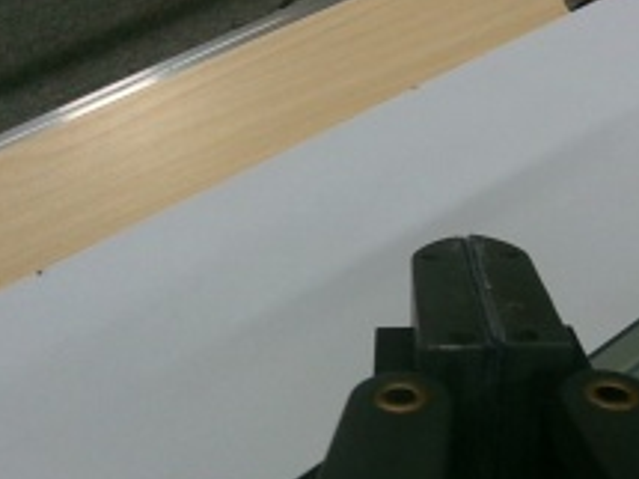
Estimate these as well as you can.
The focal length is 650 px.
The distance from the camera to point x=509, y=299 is 8.9 cm.
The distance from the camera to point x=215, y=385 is 27.3 cm.
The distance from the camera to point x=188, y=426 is 26.5 cm.
